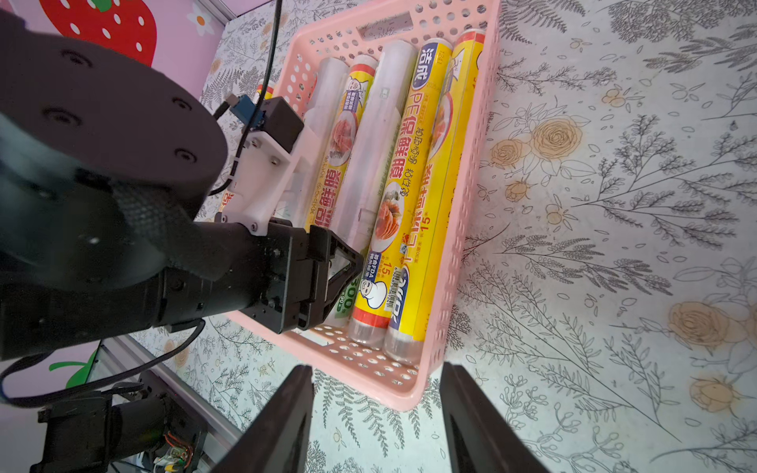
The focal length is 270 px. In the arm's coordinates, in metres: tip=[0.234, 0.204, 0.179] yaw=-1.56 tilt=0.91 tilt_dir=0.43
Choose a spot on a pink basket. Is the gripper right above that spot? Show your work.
Pink basket: pixel (343, 36)
Spot straight below the gripper: (463, 354)
Gap right in the picture ~ -0.093 m
Gap up in the picture ~ 0.333 m
Picture right, in the arm's axes = (cos(yaw), sin(yaw)) = (cos(-1.56), sin(-1.56)) = (0.011, -1.000)
Picture up, in the arm's axes = (-sin(yaw), cos(yaw)) = (1.000, 0.011)
Move = gap right * picture right + gap up * picture up = -0.093 * (0.011, -1.000) + 0.333 * (1.000, 0.011) = (0.332, 0.097) m
Goal = tip + move = (0.234, 0.204) + (0.332, 0.097) = (0.566, 0.301) m
Distance to move = sqrt(0.332**2 + 0.097**2) = 0.346 m
Lined up (within 0.02 m)? 0.346 >= 0.02, so no
